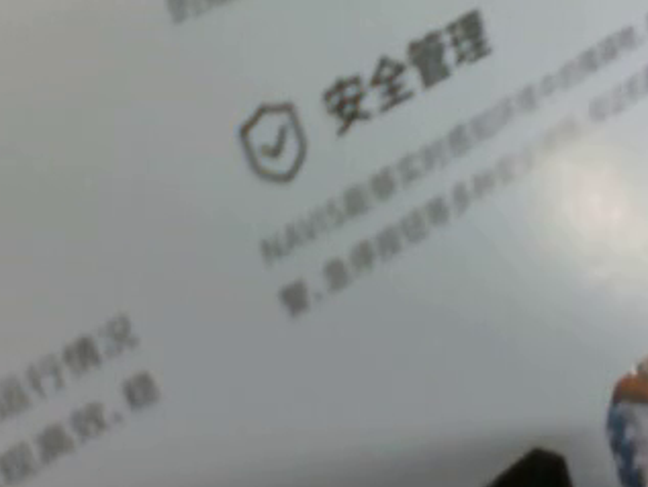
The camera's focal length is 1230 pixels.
pixel x=328, y=217 z distance from camera ... 108 millimetres
pixel x=148, y=307 z-depth ... 98 millimetres
pixel x=299, y=363 distance from viewpoint ... 106 millimetres
farther of pixel x=43, y=244 and pixel x=593, y=451 ... pixel x=593, y=451
